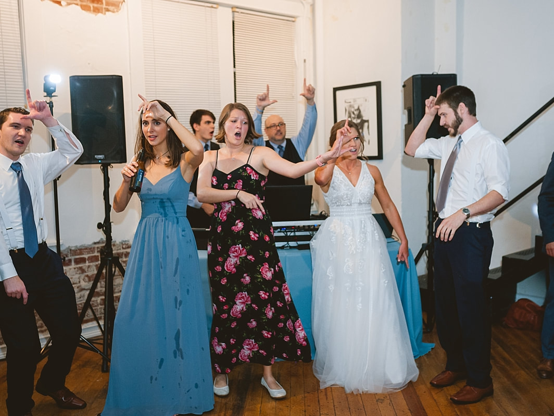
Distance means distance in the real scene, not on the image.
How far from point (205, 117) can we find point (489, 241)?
2509 millimetres

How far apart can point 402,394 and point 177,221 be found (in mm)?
1719

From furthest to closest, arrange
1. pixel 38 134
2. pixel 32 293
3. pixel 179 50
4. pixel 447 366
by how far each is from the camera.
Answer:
pixel 179 50 → pixel 38 134 → pixel 447 366 → pixel 32 293

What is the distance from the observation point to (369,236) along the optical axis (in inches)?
123

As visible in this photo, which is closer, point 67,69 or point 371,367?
point 371,367

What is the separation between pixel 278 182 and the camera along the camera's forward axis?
435 centimetres

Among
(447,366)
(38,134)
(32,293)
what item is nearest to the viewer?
(32,293)

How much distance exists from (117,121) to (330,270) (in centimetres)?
178

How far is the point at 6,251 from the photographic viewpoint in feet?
7.90

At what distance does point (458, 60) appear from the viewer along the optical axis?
4.80 m

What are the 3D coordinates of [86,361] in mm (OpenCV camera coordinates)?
(-1451, 1165, 3576)

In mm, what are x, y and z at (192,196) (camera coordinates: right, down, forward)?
(-636, -89, 3565)

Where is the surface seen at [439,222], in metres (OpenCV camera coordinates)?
(1.00, 0.09, 2.94)

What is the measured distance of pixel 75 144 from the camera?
282 centimetres

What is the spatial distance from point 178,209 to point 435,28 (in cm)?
353

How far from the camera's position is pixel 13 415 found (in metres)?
2.54

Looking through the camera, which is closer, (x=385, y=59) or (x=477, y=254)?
(x=477, y=254)

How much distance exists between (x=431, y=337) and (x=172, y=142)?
2670 millimetres

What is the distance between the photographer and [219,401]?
285cm

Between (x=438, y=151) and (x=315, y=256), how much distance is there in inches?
41.3

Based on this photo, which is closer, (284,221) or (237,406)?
(237,406)

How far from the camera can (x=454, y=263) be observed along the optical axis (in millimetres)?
2754

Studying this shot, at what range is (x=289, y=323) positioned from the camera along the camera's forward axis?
2.89m
